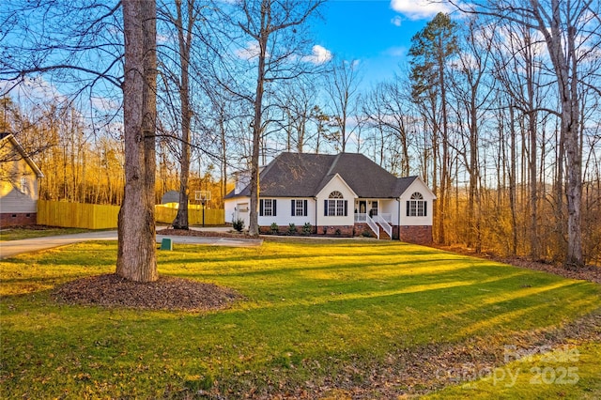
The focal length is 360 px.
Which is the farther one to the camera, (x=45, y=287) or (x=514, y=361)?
(x=45, y=287)

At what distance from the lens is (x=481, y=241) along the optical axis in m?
23.2

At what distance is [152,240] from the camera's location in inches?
272

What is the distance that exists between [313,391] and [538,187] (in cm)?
2723

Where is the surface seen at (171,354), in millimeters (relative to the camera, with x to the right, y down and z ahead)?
(-1642, 1965, 4605)

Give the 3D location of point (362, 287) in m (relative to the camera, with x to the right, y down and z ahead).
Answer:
(1.55, 2.21, 9.11)

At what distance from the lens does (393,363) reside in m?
5.30

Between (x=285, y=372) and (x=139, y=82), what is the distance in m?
5.56

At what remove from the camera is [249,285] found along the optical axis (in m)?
8.45

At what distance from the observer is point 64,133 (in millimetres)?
8336

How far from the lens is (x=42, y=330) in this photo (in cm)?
481

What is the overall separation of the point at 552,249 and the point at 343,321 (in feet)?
50.1

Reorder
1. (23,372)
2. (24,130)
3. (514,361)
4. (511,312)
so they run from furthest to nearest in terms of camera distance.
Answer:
1. (511,312)
2. (24,130)
3. (514,361)
4. (23,372)

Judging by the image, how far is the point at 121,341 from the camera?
4.72 m

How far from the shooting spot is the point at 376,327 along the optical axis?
21.0 feet

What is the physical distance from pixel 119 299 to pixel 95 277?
1.54 m

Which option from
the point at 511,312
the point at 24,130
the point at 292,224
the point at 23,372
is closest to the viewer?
the point at 23,372

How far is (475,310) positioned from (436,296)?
978mm

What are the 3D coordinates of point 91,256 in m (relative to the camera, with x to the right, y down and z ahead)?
(-6.01, 1.63, 10.41)

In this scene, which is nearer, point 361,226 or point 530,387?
point 530,387

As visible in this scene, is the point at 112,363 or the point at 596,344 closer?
the point at 112,363

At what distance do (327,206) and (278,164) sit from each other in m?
5.03

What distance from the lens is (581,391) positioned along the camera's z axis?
4352mm
